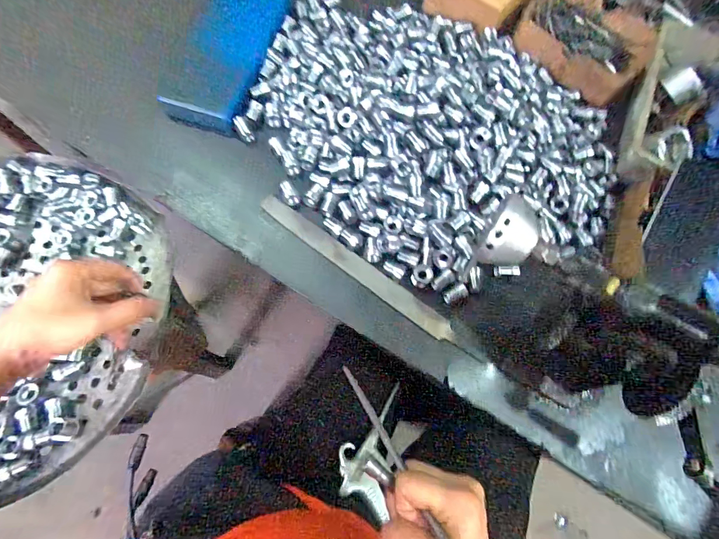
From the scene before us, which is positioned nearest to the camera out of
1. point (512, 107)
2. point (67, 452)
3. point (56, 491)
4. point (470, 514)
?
point (470, 514)

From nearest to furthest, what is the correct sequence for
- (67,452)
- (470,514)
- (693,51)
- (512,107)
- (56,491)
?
1. (470,514)
2. (67,452)
3. (512,107)
4. (693,51)
5. (56,491)

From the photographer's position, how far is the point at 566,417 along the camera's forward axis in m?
0.389

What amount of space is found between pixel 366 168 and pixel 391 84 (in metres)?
0.107

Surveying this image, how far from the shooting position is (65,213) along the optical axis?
456 millimetres

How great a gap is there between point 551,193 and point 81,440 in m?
0.580

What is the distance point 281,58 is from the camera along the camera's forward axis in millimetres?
494

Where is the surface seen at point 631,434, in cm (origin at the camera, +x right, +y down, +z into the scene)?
(28.0, 17.0, 38.9)

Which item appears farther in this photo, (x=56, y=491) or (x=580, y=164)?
(x=56, y=491)

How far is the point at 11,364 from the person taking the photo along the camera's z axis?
26.7 centimetres

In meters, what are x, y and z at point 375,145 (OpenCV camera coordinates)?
(0.019, -0.146, 0.445)

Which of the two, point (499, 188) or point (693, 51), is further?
point (693, 51)

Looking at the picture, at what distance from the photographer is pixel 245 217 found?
43.8cm

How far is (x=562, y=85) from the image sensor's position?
1.727 ft

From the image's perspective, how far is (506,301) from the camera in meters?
0.418

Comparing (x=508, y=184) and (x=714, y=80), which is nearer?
(x=508, y=184)

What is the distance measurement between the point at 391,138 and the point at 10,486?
511 millimetres

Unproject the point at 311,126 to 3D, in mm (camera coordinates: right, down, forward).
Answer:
(-57, -173, 455)

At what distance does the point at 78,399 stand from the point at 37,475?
71mm

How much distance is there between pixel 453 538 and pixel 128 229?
1.522 ft

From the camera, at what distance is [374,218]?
426 mm

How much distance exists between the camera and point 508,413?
15.60 inches

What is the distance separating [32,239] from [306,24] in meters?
0.449
